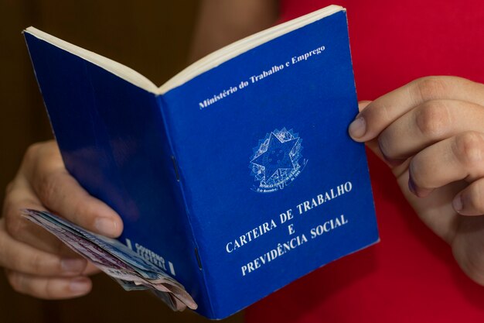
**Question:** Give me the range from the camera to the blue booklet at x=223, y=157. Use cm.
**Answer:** approx. 49 cm

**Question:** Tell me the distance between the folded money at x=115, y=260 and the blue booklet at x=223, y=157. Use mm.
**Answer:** approx. 73 mm

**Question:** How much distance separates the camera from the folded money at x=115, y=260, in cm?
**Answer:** approx. 51 cm

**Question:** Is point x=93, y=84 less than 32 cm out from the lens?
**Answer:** no

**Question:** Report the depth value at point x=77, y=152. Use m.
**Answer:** approx. 0.55 m

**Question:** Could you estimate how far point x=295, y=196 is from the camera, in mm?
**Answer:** approx. 518 mm

